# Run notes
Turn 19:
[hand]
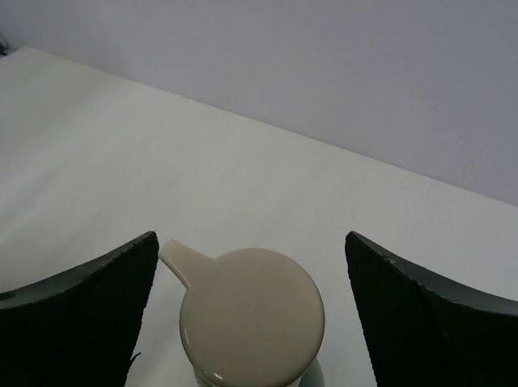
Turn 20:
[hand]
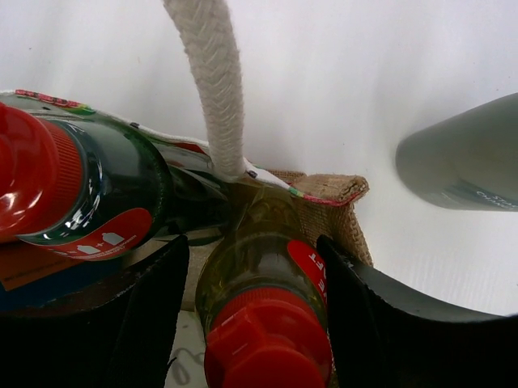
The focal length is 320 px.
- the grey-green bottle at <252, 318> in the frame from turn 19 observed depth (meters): 0.10
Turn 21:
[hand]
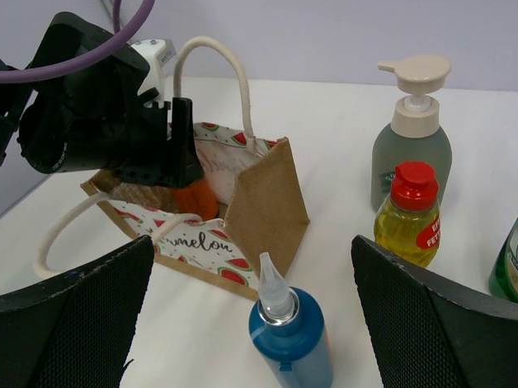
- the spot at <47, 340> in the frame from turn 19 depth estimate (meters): 0.07
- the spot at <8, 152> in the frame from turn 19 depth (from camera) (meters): 0.44
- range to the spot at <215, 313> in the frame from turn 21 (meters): 0.40
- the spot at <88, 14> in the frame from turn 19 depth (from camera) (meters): 0.49
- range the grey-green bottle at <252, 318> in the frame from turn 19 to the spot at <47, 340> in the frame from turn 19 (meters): 0.06
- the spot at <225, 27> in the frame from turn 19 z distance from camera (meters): 0.39
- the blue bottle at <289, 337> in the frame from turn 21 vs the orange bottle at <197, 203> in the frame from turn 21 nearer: blue bottle
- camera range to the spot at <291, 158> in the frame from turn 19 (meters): 0.43
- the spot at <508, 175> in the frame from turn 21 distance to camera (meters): 0.44
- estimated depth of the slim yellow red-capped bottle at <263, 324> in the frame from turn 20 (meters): 0.07
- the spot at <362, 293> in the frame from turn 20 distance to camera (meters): 0.08
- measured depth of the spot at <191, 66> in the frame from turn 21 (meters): 0.86
